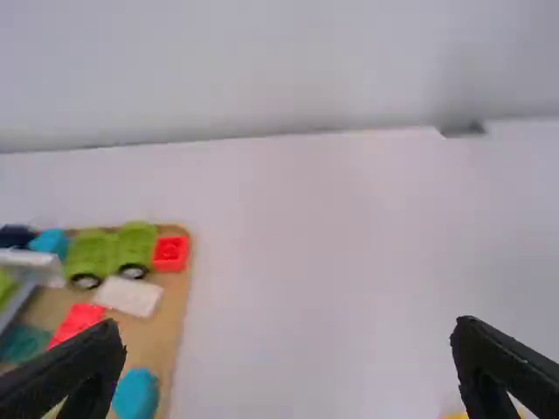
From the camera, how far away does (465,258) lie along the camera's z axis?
358mm

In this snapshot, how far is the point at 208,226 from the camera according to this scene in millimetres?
410

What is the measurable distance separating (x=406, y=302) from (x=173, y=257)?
0.242 m

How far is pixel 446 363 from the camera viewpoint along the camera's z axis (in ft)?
0.964

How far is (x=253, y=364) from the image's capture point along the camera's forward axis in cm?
30.5

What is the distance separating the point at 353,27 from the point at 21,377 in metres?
0.463

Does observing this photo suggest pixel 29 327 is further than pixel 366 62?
No

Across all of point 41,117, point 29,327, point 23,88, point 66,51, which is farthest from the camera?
point 41,117

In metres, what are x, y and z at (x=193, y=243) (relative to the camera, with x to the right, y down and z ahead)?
(-0.108, 0.036, 0.395)

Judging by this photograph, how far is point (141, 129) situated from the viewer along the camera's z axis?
530mm

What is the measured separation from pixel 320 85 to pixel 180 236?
0.281m

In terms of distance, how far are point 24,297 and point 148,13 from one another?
0.344m

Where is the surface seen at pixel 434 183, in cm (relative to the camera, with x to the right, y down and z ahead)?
(18.6, -3.7, 42.9)

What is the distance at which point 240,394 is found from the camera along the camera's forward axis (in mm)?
290

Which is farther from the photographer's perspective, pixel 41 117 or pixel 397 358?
pixel 41 117

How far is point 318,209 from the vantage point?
1.363ft

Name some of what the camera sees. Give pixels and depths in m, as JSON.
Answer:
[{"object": "red brick", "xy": [172, 253], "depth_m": 0.360}, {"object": "white brick", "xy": [127, 298], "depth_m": 0.339}]

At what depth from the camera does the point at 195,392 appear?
0.963ft
